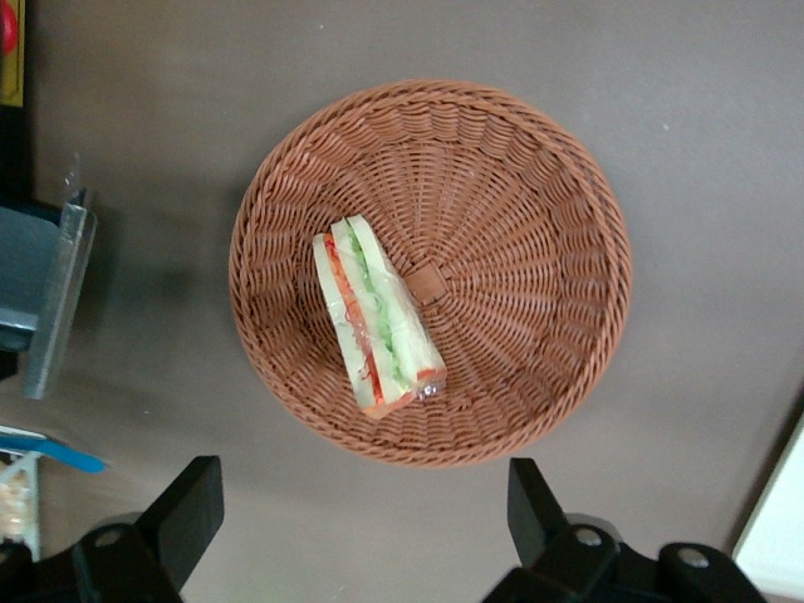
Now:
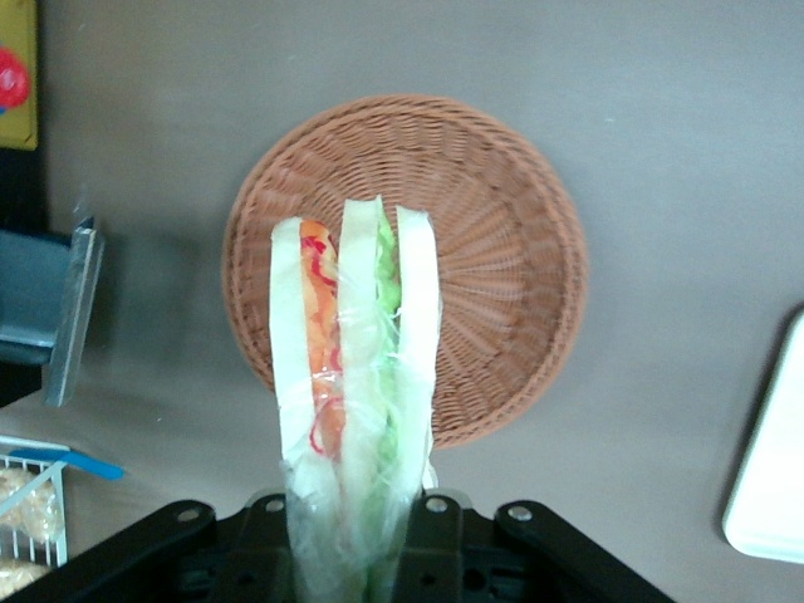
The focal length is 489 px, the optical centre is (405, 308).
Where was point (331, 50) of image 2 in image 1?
[366, 23]
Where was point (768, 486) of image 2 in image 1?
[785, 521]
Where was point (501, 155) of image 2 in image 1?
[549, 157]
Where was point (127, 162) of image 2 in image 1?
[127, 130]
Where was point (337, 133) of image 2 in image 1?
[370, 118]
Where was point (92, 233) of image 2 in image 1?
[84, 209]
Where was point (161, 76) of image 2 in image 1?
[171, 35]
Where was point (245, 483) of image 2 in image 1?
[236, 484]
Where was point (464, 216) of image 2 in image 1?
[499, 219]
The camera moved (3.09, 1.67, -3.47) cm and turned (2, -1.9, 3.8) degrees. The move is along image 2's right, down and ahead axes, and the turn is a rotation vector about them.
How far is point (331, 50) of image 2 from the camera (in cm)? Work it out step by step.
Match in image 1: (366, 23)
Lens distortion: small
With the camera's turn undone = (366, 23) rotated by (-2, 1.9, -3.8) degrees = (365, 49)
Shift in x = 365 - 331 = 34 px
Pixels from centre = 365 - 405 = -40 px
Depth = (focal length * move right - pixels from centre * move ahead) / shift = (489 * 3.09 - (-40) * (-3.47)) / 34 = (1511.01 - 138.8) / 34 = 1372.21 / 34 = 40.4 cm
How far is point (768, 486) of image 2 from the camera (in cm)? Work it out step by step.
Match in image 1: (785, 521)
Lens distortion: small
With the camera's turn undone = (785, 521) rotated by (-2, 1.9, -3.8) degrees = (833, 520)
Shift in x = 833 - 768 = 65 px
Pixels from centre = 833 - 405 = 428 px
Depth = (focal length * move right - pixels from centre * move ahead) / shift = (489 * 3.09 - 428 * (-3.47)) / 65 = (1511.01 - (-1485.16)) / 65 = 2996.17 / 65 = 46.1 cm
